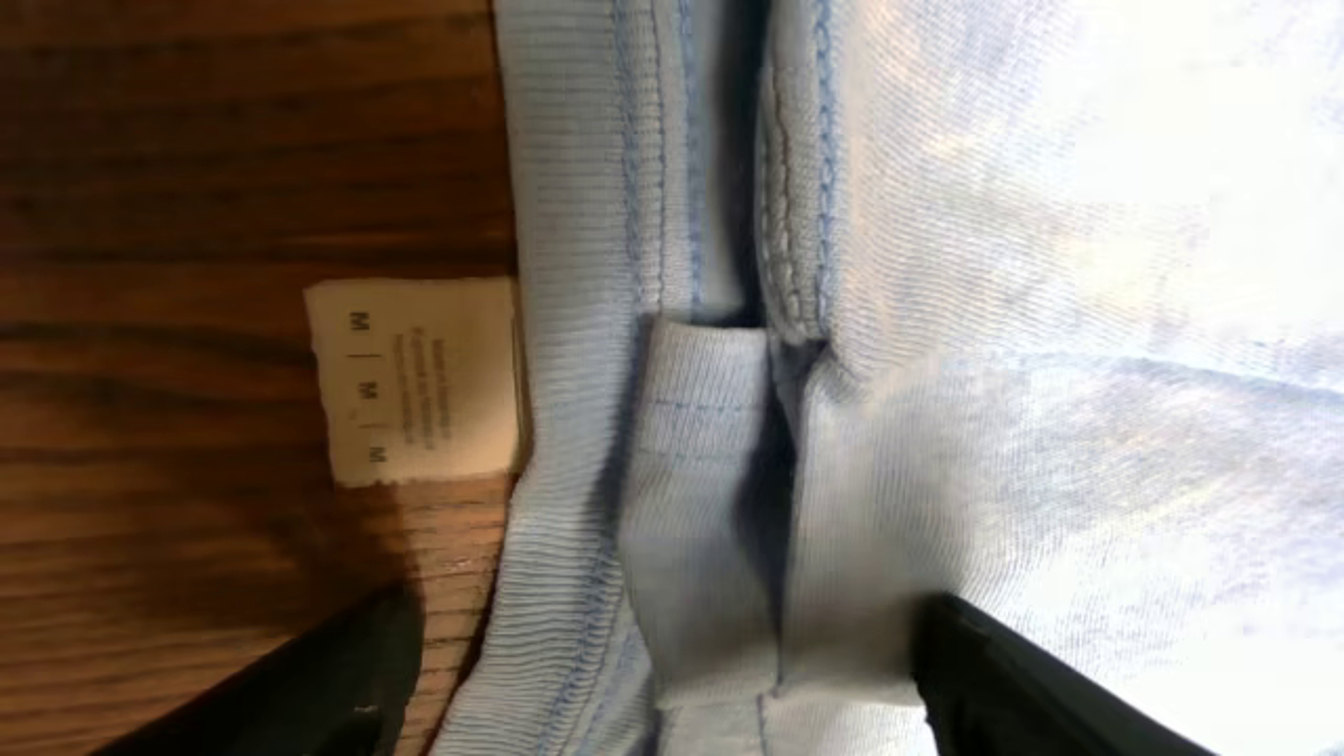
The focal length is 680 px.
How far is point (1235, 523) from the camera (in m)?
0.10
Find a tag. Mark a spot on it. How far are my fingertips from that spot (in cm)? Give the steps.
Where the fingertips would meet: pixel (668, 621), depth ≈ 9.5 cm
Tag: pixel (412, 379), depth ≈ 8.5 cm
Ahead = object depth - fingertip depth = 8.5 - 9.5 = -1.0 cm
Right of the fingertips ≈ -3.2 cm
Down from the fingertips ≈ -3.4 cm
Straight-line distance = √(ahead² + right² + down²) = √((-1.0)² + (-3.2)² + (-3.4)²) = 4.8 cm
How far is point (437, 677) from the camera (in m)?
0.10
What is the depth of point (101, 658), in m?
0.09
